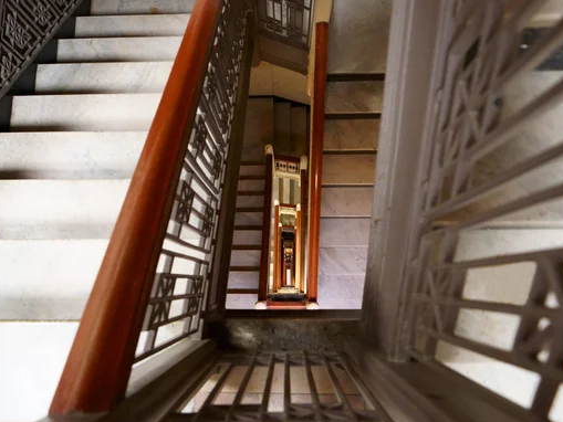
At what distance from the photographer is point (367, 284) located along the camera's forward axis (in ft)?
4.66

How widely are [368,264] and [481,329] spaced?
0.42m

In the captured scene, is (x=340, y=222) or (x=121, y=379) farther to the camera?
(x=340, y=222)

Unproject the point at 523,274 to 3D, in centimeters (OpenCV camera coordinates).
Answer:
(69, 18, 107)

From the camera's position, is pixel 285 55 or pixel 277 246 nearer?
pixel 285 55

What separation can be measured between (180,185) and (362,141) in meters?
3.05

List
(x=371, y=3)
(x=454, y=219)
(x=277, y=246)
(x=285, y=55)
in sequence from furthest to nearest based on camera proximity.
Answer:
1. (x=277, y=246)
2. (x=285, y=55)
3. (x=371, y=3)
4. (x=454, y=219)

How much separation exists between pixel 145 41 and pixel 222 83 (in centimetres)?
105

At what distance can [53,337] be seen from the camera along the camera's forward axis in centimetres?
116

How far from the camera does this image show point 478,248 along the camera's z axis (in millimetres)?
1101

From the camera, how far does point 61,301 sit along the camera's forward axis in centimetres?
132

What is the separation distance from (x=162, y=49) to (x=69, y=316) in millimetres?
1876

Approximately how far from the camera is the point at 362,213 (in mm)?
3797

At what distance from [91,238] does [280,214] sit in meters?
5.48

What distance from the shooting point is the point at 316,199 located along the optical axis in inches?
136

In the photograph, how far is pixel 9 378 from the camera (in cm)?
112

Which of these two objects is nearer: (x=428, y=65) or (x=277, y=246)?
(x=428, y=65)

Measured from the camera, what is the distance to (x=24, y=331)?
1.15 metres

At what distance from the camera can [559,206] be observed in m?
1.04

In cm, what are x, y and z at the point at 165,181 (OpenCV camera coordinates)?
(-29, -7, 90)

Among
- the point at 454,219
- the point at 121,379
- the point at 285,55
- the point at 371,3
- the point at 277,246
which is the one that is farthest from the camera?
the point at 277,246

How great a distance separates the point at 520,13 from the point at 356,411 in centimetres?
88

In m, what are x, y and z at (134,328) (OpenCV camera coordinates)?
(-0.30, 0.24, 0.75)
